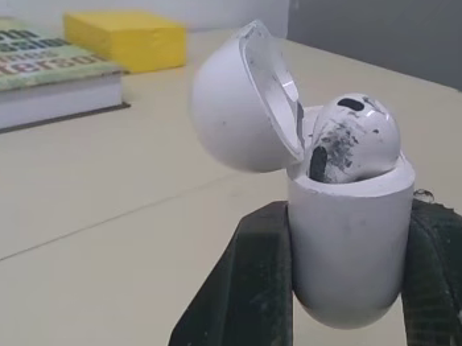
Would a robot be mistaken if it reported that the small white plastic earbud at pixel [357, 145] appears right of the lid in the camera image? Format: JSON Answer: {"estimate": "no"}
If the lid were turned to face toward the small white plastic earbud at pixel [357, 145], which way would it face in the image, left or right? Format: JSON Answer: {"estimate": "right"}
